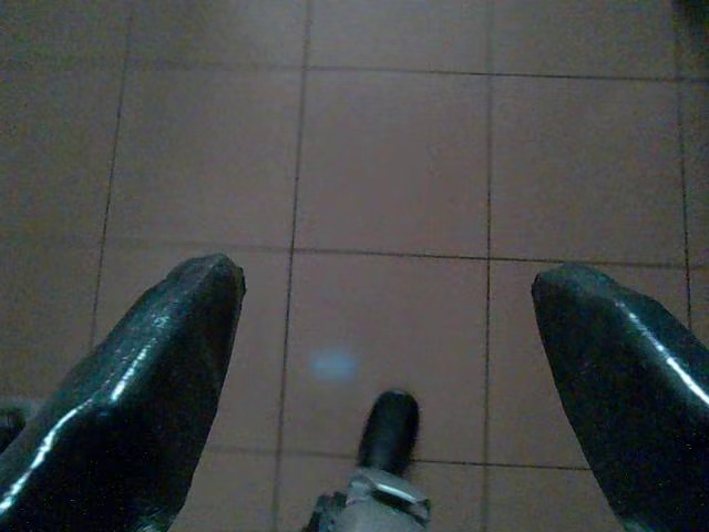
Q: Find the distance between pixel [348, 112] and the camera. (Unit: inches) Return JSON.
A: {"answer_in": 29.2}
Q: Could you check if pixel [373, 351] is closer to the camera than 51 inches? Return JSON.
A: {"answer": true}
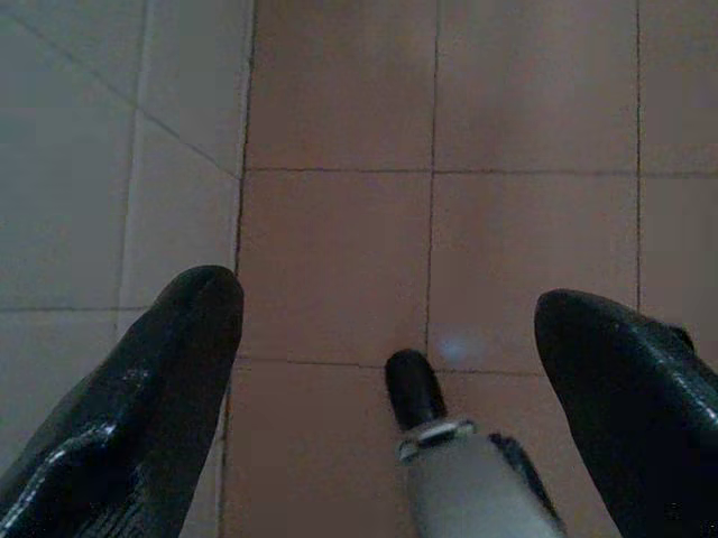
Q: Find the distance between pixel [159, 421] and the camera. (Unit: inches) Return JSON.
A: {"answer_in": 2.4}
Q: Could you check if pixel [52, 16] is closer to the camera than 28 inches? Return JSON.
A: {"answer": true}
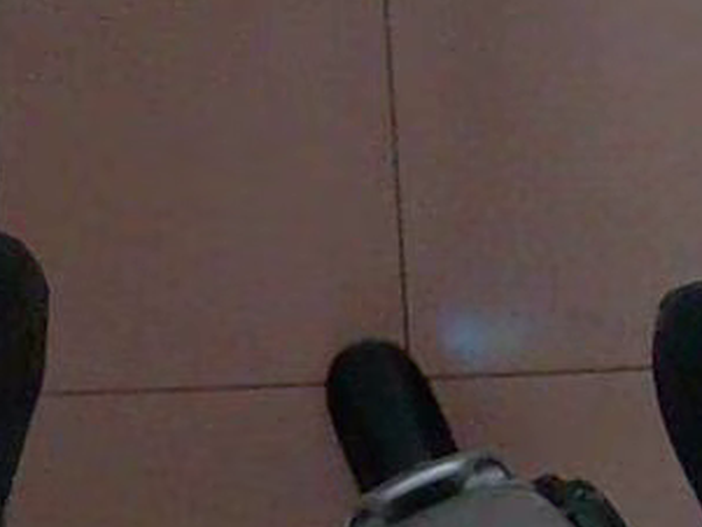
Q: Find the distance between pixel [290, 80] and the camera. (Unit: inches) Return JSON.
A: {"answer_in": 26.2}
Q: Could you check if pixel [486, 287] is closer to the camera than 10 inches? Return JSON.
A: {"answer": false}
